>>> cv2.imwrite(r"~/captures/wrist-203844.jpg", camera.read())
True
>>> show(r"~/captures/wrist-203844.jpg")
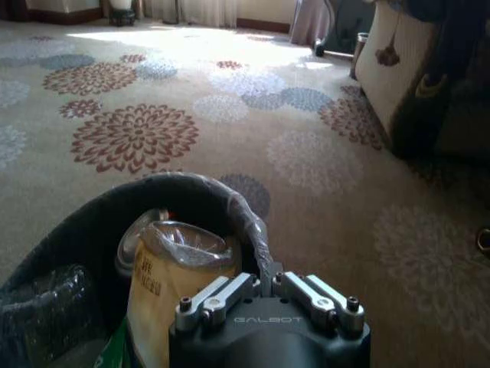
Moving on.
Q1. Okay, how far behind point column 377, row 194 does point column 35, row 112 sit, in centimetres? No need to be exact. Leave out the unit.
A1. 28

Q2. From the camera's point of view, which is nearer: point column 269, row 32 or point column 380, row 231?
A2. point column 380, row 231

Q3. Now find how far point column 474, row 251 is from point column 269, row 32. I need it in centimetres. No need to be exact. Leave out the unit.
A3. 310

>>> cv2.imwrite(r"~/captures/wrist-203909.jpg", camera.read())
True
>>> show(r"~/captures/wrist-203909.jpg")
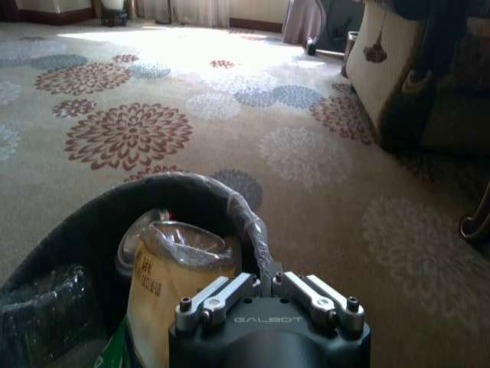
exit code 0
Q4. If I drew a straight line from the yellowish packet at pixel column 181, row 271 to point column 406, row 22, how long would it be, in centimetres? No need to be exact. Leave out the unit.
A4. 134

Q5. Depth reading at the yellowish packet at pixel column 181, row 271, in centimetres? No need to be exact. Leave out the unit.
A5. 15

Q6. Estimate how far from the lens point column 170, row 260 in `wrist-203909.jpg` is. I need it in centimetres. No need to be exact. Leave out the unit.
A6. 16

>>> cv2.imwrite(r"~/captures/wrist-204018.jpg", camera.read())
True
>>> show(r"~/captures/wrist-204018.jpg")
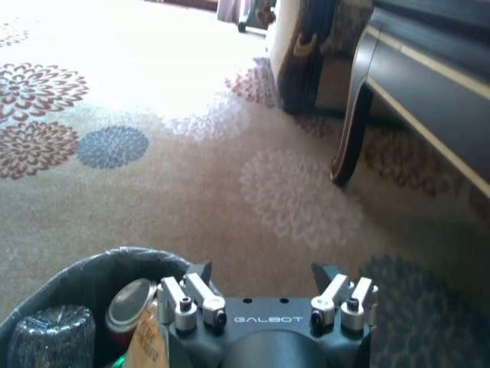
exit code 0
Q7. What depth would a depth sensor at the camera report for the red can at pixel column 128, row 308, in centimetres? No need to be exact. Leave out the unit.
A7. 27

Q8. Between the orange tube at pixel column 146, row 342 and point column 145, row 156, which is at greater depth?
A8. point column 145, row 156

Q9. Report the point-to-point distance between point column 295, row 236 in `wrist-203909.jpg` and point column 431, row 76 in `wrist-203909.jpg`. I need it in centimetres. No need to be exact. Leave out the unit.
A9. 86

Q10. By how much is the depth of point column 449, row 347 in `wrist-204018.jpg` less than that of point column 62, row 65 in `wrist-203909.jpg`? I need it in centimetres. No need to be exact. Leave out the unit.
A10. 124

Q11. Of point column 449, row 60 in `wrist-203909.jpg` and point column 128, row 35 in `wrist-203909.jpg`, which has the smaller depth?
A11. point column 449, row 60 in `wrist-203909.jpg`

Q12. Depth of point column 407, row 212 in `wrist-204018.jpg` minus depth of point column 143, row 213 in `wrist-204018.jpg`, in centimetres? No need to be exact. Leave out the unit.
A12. 19

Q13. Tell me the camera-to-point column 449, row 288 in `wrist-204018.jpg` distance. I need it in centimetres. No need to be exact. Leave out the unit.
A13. 70

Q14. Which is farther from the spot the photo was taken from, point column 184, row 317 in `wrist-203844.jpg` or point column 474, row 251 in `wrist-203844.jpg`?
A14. point column 474, row 251 in `wrist-203844.jpg`

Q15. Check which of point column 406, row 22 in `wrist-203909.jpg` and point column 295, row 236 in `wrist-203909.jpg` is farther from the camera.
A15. point column 406, row 22 in `wrist-203909.jpg`

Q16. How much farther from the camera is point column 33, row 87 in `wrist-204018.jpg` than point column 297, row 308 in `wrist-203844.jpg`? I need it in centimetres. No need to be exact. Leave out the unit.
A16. 101

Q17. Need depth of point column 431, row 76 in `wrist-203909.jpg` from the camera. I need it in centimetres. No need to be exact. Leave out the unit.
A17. 109

